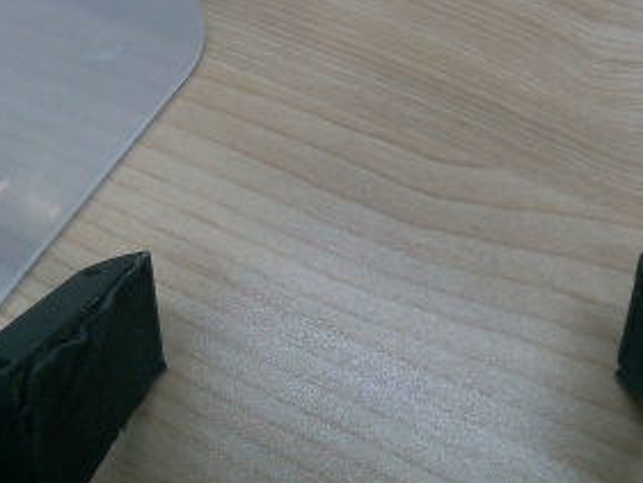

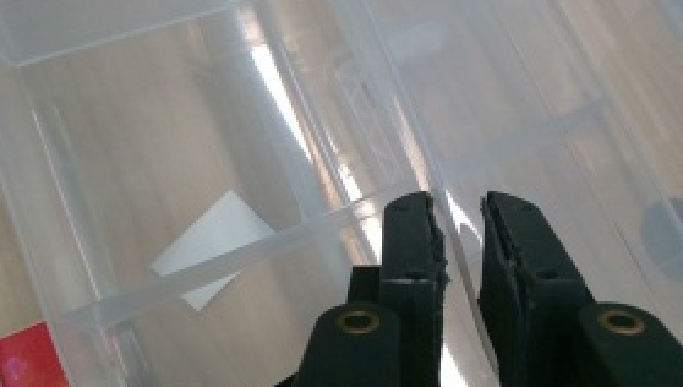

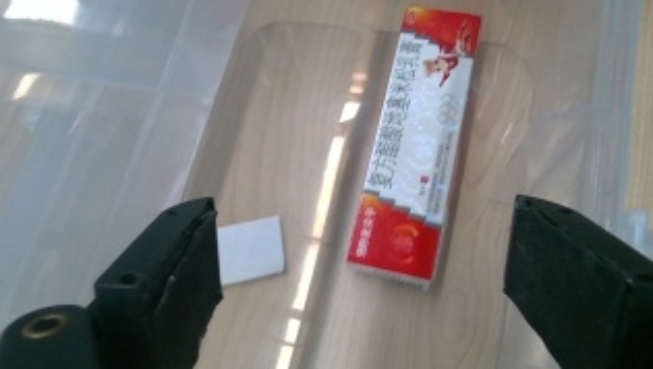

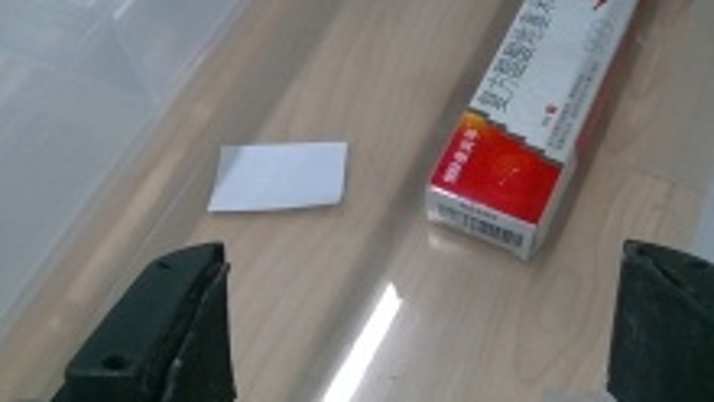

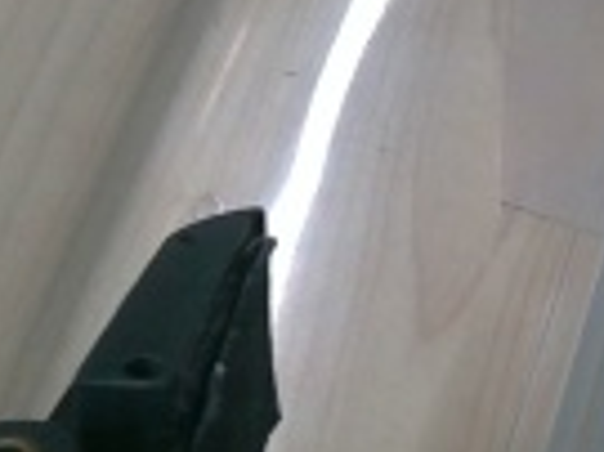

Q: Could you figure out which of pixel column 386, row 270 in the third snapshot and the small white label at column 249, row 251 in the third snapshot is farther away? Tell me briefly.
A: I think the small white label at column 249, row 251 in the third snapshot.
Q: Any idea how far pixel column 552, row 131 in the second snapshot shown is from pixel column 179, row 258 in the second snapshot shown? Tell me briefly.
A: My estimate is 8.2 inches.
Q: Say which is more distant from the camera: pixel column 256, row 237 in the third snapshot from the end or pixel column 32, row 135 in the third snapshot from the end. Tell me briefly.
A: Pixel column 32, row 135 in the third snapshot from the end, it's more distant.
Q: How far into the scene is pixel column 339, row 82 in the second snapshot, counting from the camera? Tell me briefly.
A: 11.5 inches.
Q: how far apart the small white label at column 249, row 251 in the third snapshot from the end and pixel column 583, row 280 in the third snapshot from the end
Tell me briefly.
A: Straight line: 7.1 inches.
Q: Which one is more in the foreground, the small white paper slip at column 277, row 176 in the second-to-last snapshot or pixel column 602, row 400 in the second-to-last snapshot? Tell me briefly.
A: Pixel column 602, row 400 in the second-to-last snapshot sits closer.
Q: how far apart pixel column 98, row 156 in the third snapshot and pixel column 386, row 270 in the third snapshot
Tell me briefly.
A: About 7.5 inches.
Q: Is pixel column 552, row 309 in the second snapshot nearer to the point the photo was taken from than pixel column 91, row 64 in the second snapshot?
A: yes
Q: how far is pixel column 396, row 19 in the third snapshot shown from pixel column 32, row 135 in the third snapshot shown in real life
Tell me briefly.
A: Best guess: 9.6 inches.
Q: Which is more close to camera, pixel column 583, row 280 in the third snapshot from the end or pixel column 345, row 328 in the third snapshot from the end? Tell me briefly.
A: That would be pixel column 583, row 280 in the third snapshot from the end.
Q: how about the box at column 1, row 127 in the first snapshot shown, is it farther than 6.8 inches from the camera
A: no
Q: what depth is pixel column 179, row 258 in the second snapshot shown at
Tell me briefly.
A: The depth is 10.4 inches.
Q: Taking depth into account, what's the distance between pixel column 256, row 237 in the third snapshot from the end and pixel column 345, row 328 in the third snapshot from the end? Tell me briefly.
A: Somewhere around 2.6 inches.
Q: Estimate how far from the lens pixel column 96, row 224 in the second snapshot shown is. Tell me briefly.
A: The depth is 10.5 inches.
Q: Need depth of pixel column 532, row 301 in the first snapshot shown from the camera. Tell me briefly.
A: Looks like 4.0 inches.
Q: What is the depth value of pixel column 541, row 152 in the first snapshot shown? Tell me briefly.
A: Somewhere near 4.7 inches.
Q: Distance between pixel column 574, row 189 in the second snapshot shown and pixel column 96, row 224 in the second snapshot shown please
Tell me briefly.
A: Best guess: 9.6 inches.
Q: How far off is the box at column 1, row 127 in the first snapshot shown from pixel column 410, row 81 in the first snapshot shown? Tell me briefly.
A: roughly 4.1 inches
